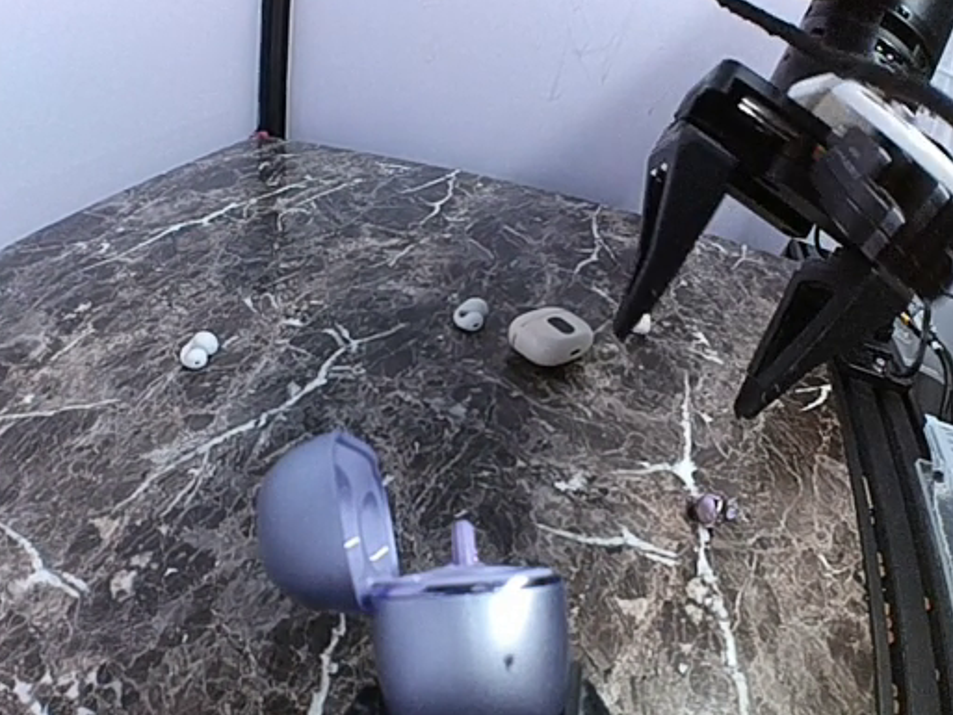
the beige case at pixel [550, 335] width, estimated: 5.6 cm
measured depth of the lavender charging case at pixel [463, 647]: 7.3 cm
the lavender earbud stem at pixel [465, 545] to the lavender charging case at pixel [463, 647] dist: 3.9 cm
